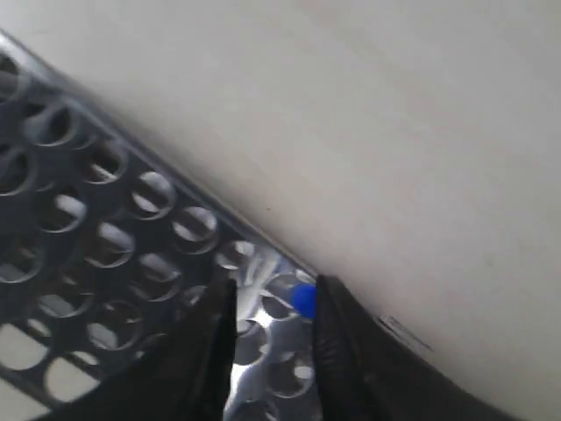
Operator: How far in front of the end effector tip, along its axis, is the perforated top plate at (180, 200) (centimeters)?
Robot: About 7.7 cm, forward only.
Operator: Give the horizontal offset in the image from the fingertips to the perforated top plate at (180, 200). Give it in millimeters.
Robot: Should be 43 mm left.
